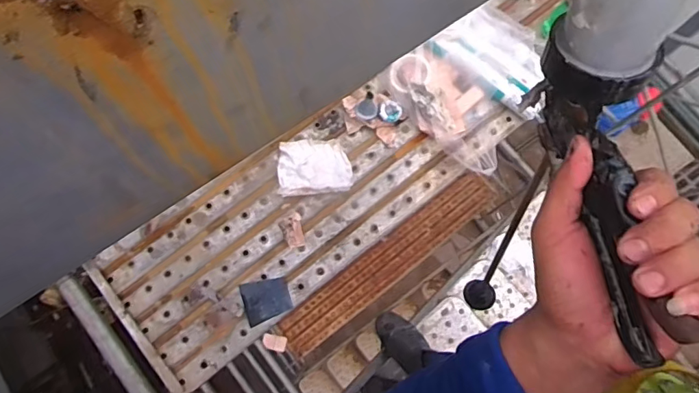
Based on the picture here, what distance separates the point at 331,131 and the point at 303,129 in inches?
2.58

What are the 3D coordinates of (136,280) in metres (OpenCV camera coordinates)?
(-0.452, 0.178, 1.038)

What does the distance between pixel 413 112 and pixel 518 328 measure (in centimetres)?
83.4

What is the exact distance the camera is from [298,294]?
3.432ft

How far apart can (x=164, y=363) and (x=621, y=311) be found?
92.3 centimetres

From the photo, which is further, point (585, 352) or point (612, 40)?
point (585, 352)

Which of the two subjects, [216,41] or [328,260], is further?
[328,260]

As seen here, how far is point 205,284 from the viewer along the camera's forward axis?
102.9 cm

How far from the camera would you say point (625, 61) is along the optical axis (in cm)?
27.2

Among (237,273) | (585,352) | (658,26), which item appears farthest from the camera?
(237,273)

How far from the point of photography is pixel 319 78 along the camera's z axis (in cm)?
31.8

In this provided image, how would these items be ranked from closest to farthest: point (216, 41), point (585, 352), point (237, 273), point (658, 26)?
point (216, 41) < point (658, 26) < point (585, 352) < point (237, 273)

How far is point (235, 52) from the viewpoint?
234 mm

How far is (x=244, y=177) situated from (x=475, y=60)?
600mm

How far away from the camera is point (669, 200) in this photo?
0.906ft

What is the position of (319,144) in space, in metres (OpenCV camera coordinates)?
(-0.070, -0.119, 1.119)

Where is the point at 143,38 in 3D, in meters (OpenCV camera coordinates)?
(-0.079, -0.061, 0.188)

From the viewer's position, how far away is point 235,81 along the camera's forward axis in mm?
257

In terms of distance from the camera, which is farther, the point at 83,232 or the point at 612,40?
the point at 83,232

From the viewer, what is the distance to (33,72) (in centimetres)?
16.7

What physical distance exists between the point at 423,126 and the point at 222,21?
942 millimetres

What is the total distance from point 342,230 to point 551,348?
0.786 metres

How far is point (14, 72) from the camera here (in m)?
0.161
